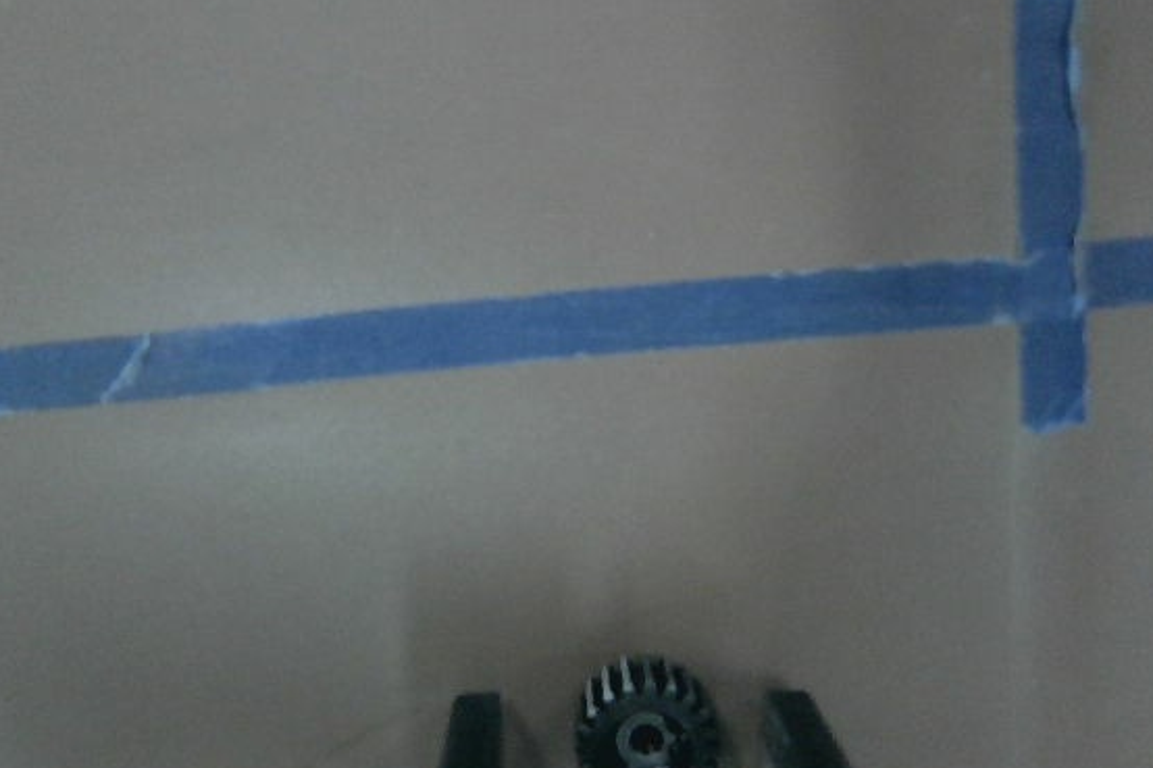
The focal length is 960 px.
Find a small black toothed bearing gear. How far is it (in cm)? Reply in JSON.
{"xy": [648, 737], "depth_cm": 14.8}
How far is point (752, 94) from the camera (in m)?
0.141
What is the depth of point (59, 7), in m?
0.141
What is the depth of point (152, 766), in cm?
15.6
